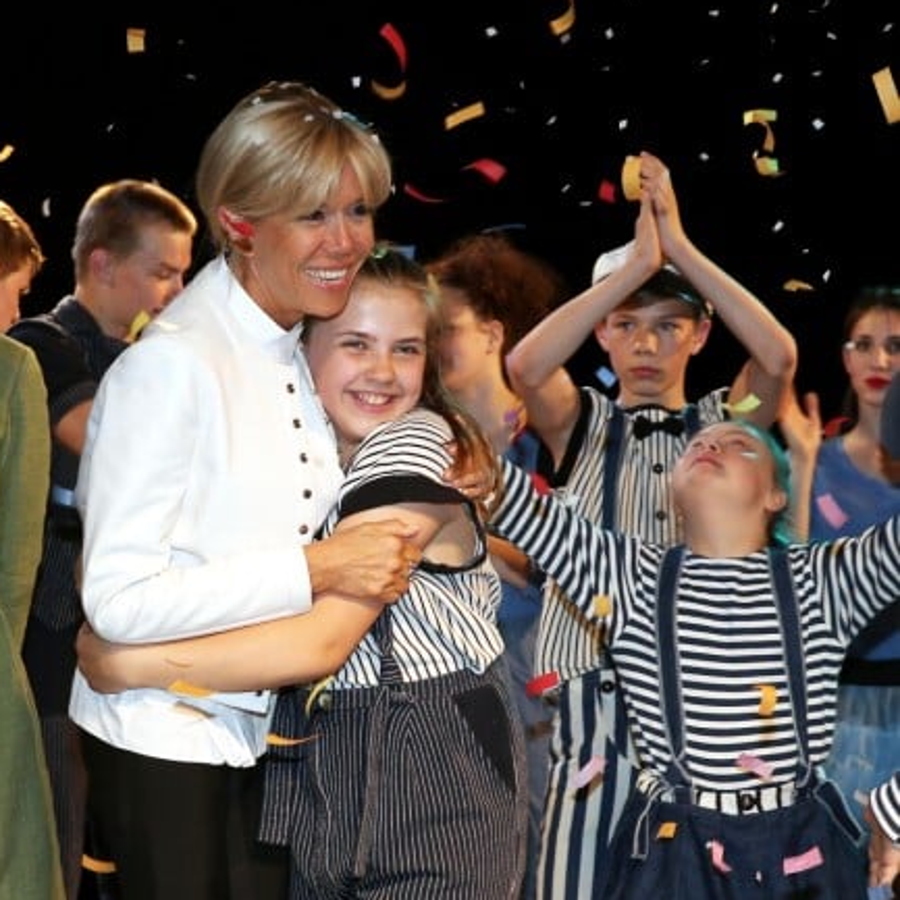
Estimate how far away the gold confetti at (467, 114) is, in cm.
576.0
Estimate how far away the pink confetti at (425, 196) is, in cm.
641.6
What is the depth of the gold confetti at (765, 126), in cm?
595.3
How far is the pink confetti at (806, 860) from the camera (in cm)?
343.4
